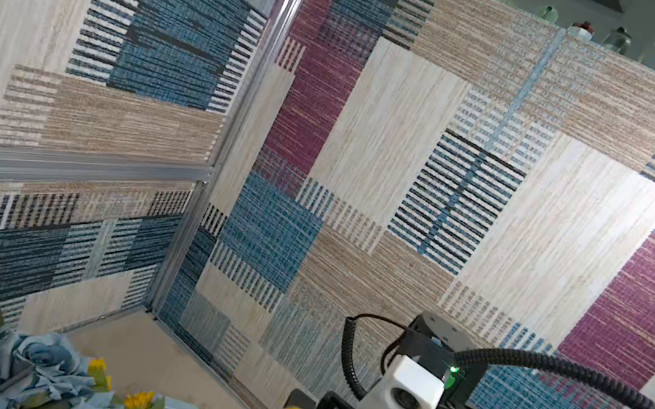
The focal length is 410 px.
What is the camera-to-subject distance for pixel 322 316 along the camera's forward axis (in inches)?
35.71

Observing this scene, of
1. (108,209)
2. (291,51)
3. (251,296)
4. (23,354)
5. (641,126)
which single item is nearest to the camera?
(23,354)

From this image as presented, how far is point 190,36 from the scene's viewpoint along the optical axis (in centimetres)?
71.4

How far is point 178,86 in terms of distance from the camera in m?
0.752

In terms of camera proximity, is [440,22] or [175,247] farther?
[175,247]

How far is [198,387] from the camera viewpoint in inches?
35.02

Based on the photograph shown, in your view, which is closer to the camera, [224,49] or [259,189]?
[224,49]

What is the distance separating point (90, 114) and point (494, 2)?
702 millimetres

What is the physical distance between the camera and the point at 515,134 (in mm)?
753

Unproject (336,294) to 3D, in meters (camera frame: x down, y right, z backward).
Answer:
(0.185, 0.017, -0.889)

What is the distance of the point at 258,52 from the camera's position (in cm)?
90.0

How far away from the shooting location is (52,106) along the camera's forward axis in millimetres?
570

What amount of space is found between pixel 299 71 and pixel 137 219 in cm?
46.1

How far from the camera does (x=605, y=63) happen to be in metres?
0.700

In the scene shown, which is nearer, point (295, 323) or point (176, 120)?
point (176, 120)

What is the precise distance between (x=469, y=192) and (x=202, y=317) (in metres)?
0.702

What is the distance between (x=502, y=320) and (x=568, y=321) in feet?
0.353

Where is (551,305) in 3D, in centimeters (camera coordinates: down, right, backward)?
(17.3, 40.0, -75.7)

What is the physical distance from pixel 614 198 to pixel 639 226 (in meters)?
0.056

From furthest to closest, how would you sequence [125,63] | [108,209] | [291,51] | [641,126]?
[291,51] > [108,209] > [641,126] > [125,63]

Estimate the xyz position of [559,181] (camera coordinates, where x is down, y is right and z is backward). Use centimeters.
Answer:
(-3.6, 39.8, -73.7)

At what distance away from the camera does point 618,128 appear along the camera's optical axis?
2.301ft

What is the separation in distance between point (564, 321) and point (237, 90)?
0.777 m
